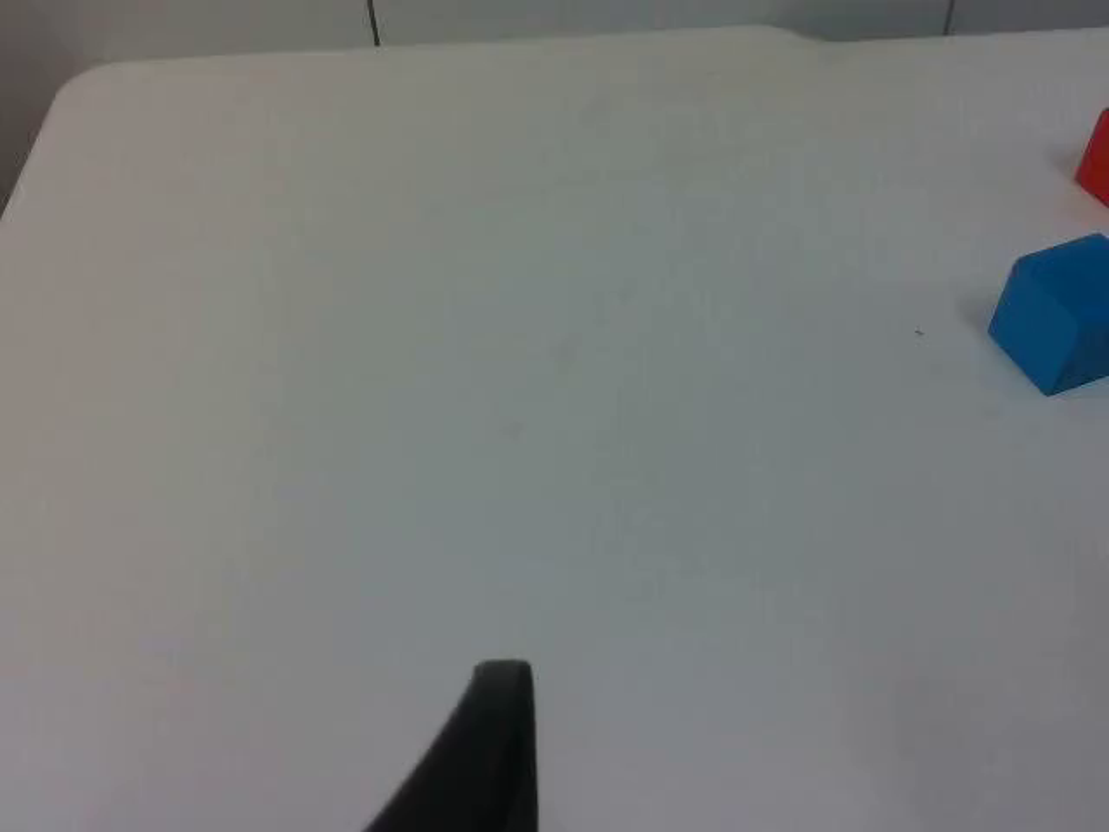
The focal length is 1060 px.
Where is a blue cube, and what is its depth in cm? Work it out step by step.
Location: (1061, 312)
Edge pixels: (1049, 248), (1049, 394)
Size in the image = 394 − 248 = 146 px
Real size ≈ 6.9 cm
Distance = focal length × real size / size in the image = 1060 × 6.9 / 146 = 50.1 cm
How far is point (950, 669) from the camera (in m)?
0.427
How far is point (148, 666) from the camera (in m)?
0.437
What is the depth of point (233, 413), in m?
0.527
